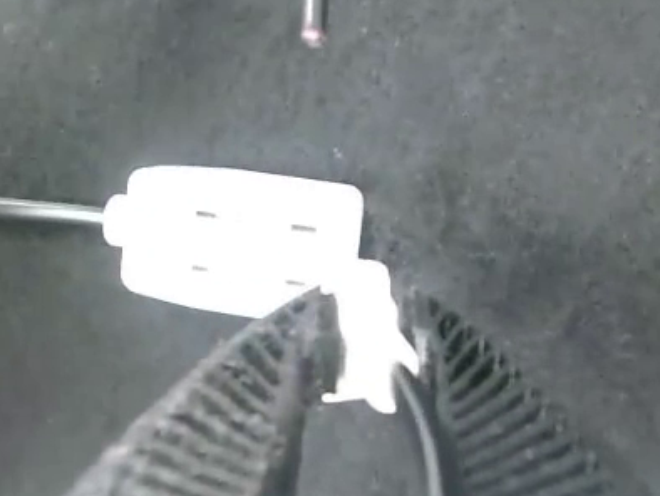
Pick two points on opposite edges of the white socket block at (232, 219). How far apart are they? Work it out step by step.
Actual size ~ 3.0 cm
Endpoints: (220, 311), (240, 170)
Size in pixels = sqrt((240 - 220)**2 + (311 - 170)**2) = 142 px
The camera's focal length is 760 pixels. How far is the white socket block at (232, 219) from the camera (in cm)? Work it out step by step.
Distance = focal length * actual size / size in pixels = 760 * 3.0 / 142 = 16.1 cm
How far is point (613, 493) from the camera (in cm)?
8.6
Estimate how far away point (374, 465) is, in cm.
18.2
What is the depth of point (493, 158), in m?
0.172
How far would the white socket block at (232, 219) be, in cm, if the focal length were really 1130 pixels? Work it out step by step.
Distance = focal length * actual size / size in pixels = 1130 * 3.0 / 142 = 23.9 cm
